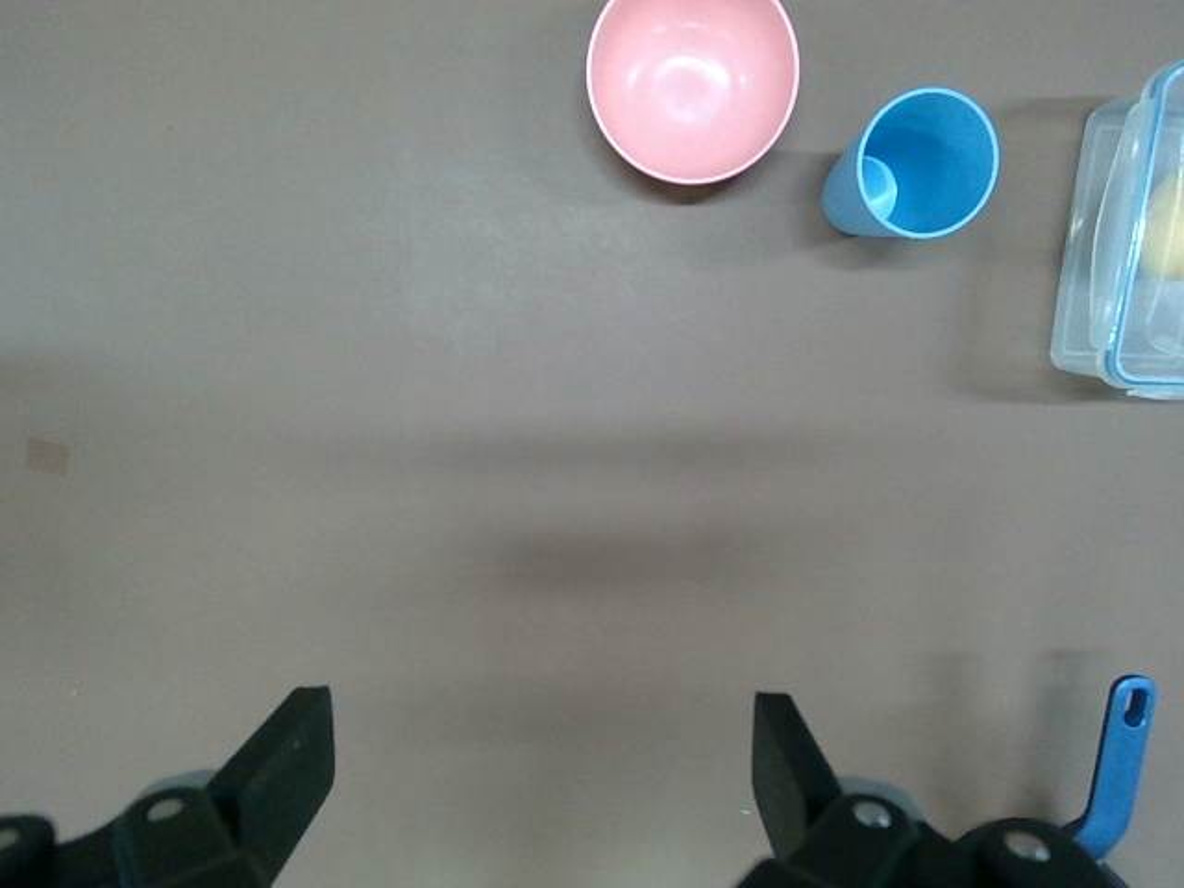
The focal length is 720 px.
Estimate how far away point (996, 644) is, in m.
0.582
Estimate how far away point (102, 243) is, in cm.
51.3
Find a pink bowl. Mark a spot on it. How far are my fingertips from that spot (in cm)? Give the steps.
Where the fingertips would meet: pixel (549, 707), depth ≈ 16.4 cm
Pink bowl: pixel (690, 84), depth ≈ 49.3 cm
Forward = object depth - fingertip depth = 49.3 - 16.4 = 32.9 cm
Right of the fingertips ≈ 7.6 cm
Down from the fingertips ≈ -31.1 cm
Straight-line distance = √(forward² + right² + down²) = √(32.9² + 7.6² + (-31.1)²) = 45.9 cm
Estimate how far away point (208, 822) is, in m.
0.105
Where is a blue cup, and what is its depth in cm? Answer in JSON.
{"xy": [920, 167], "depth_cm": 48.0}
